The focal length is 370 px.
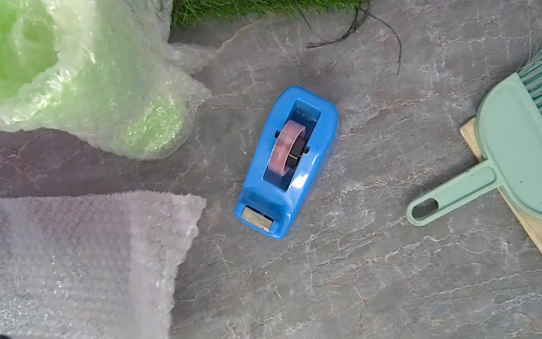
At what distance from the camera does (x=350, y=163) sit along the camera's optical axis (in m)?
0.33

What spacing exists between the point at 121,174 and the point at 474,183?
1.047 ft

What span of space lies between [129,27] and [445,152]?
26.8 cm

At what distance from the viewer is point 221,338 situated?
1.098ft

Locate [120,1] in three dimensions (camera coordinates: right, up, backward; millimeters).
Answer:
(-80, 83, -198)

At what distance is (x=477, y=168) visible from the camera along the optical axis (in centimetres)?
30.6

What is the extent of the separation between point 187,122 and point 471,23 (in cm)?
27.1

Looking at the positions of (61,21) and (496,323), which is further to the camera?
(496,323)

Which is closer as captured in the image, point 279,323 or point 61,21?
point 61,21

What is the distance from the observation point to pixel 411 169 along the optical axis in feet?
1.07

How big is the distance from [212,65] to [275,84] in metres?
0.06

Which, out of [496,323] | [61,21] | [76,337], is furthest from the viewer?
[76,337]

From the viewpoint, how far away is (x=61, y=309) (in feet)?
1.17

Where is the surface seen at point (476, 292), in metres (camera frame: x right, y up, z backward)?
(0.176, -0.097, -0.312)

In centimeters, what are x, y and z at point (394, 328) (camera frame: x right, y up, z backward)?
(10.8, -12.8, -31.8)

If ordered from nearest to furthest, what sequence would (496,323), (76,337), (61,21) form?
(61,21)
(496,323)
(76,337)

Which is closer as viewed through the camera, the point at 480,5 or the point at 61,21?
the point at 61,21

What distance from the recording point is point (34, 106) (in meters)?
0.19

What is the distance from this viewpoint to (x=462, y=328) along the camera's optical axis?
0.31m

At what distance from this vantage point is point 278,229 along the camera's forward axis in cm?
30.9

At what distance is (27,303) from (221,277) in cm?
19.3

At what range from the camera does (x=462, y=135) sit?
12.73 inches

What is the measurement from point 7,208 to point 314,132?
313mm
